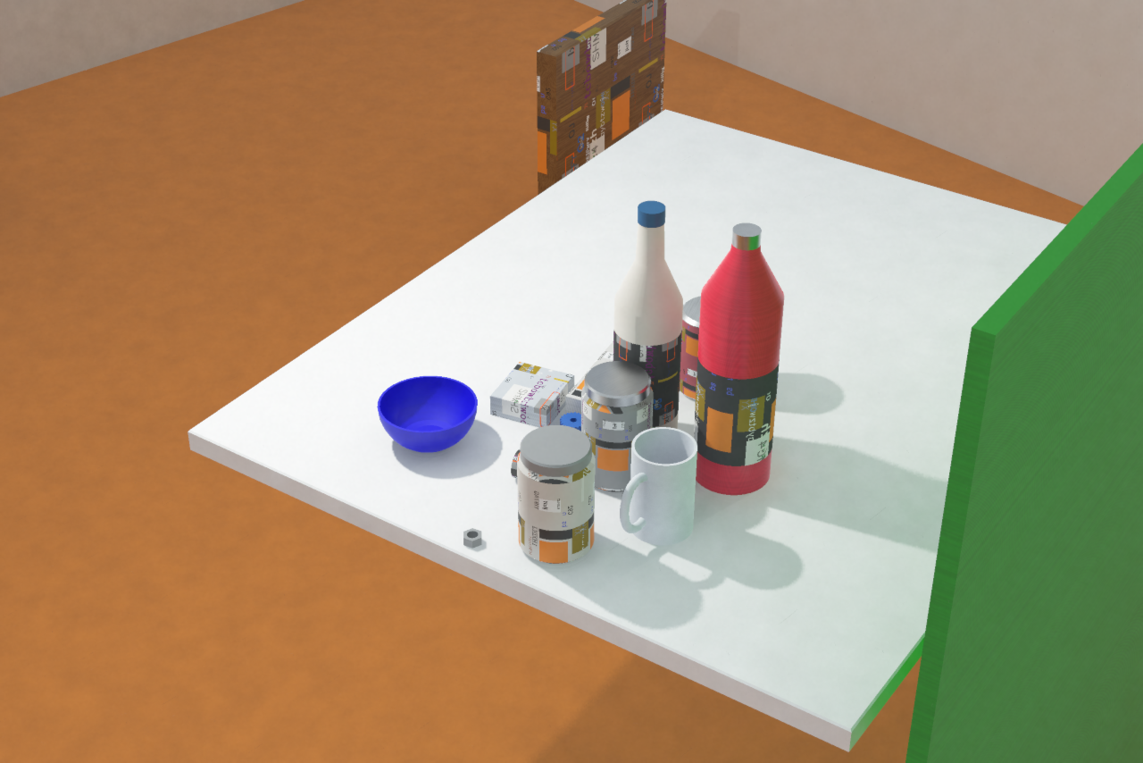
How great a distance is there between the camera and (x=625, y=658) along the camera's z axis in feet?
10.13

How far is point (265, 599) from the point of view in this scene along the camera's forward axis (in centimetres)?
321.3

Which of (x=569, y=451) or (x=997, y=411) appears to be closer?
(x=997, y=411)

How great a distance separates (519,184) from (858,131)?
3.163 feet

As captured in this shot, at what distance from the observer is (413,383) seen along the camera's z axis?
6.802ft

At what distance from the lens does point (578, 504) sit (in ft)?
6.00

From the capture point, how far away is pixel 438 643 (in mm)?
3116

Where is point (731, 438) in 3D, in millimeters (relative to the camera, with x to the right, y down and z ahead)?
(174, 62, 1927)

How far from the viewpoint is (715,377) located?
1.89 metres

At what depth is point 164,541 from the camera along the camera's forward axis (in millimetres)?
3347

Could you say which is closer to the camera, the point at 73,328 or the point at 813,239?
the point at 813,239

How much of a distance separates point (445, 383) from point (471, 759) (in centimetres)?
101.7

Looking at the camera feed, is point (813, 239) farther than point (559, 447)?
Yes

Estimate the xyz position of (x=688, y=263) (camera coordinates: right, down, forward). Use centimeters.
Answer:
(15.7, -16.0, 239.5)

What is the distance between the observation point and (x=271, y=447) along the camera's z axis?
2042 millimetres

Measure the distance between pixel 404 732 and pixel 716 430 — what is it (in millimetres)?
1218

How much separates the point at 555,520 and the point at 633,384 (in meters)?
0.18
